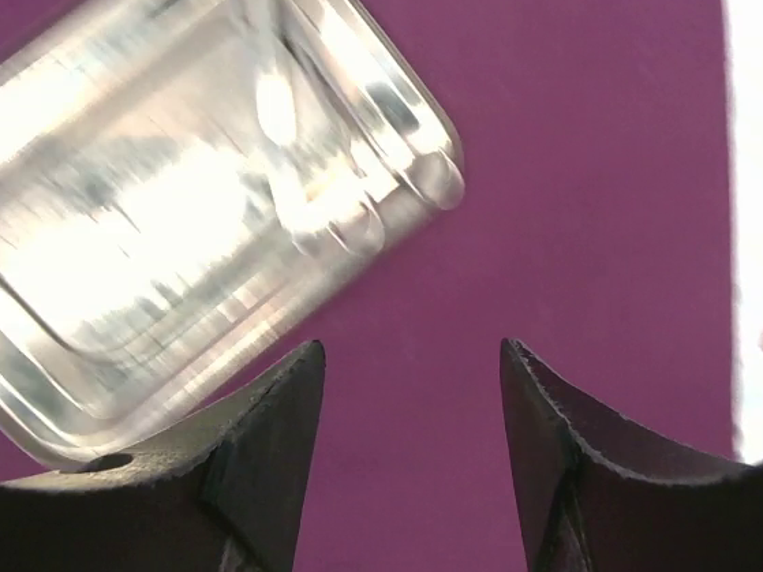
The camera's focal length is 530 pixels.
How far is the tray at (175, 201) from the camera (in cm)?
23.8
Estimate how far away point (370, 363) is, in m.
0.271
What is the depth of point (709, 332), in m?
0.301
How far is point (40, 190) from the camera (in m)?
0.241
